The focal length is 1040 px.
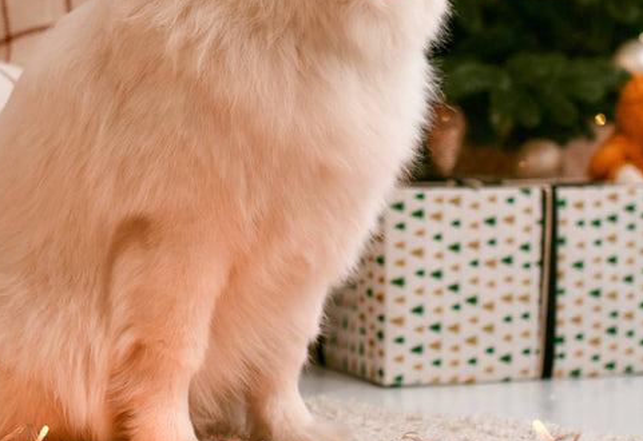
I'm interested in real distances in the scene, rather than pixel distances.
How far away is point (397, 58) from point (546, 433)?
0.54 meters

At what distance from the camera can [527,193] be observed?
223 cm

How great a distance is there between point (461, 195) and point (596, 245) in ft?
1.13

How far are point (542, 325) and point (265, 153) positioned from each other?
111cm

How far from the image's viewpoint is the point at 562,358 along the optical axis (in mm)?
2312

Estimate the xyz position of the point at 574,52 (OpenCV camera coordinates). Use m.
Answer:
(0.69, -0.46, 2.89)

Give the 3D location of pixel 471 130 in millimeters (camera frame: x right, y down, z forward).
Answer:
(378, -232, 2686)

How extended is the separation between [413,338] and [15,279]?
0.96 meters

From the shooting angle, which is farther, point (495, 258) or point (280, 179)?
point (495, 258)

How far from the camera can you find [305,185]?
4.65 ft

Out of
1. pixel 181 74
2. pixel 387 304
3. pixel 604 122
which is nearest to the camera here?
pixel 181 74

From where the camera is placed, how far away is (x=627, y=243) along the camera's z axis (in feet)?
7.64

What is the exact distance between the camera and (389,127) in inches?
57.7

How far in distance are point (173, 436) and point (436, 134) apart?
1292mm

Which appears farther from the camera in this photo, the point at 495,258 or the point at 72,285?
the point at 495,258

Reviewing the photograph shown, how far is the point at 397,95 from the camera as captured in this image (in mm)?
1491

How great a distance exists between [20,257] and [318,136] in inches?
17.8

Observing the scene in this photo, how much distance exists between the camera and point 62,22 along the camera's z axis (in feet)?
5.07

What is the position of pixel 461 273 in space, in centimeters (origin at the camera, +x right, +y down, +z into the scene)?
(29, 11, 220)

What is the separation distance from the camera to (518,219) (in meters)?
2.23

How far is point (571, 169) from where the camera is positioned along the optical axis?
10.2 feet

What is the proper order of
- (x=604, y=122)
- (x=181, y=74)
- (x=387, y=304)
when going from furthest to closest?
(x=604, y=122)
(x=387, y=304)
(x=181, y=74)
